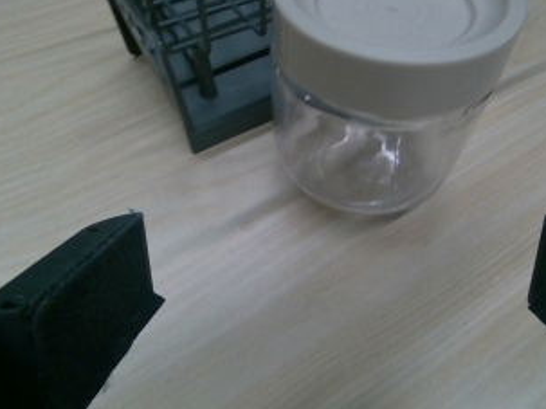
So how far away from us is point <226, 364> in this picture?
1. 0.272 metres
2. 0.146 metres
2.
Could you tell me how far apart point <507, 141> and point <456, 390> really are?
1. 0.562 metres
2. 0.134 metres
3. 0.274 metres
2.
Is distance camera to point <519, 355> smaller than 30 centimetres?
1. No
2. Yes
2.
